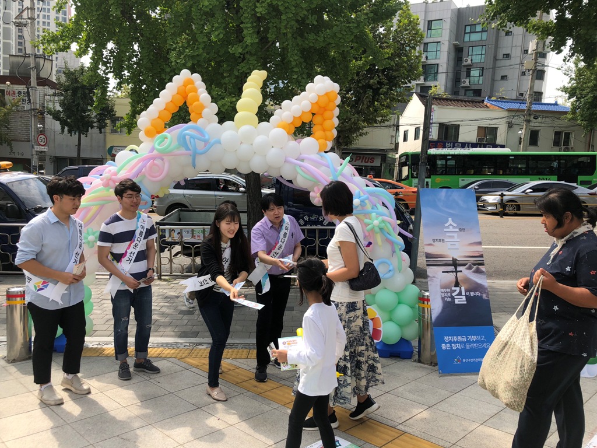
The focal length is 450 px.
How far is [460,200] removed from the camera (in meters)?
4.54

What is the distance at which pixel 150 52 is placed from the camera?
22.2 feet

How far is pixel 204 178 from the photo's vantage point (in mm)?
13617

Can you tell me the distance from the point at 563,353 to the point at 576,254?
538 millimetres

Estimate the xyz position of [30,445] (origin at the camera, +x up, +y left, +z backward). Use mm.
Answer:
(-1489, 1802, -2990)

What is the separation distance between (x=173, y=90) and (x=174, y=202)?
29.7 ft

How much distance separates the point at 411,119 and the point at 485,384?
36.0m

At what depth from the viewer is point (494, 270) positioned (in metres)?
9.38

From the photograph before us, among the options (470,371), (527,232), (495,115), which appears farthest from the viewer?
(495,115)

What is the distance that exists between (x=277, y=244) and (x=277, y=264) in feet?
1.16

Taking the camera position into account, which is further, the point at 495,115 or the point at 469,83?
the point at 469,83

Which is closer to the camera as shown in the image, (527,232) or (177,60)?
(177,60)

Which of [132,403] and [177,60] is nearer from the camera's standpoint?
[132,403]

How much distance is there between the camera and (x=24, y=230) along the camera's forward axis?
10.9ft

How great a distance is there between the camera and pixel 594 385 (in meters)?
4.12

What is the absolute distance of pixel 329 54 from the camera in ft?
24.1

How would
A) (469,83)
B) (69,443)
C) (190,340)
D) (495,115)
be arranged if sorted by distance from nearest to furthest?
(69,443)
(190,340)
(495,115)
(469,83)

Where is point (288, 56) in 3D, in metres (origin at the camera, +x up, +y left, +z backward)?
(2.41, 0.15, -6.41)

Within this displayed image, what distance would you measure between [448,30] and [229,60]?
45220 mm

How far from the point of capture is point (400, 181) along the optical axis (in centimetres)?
2498

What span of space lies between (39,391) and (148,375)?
893mm

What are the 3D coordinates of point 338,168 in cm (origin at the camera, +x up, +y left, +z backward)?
(59, -43, -475)

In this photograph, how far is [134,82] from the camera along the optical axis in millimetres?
6977
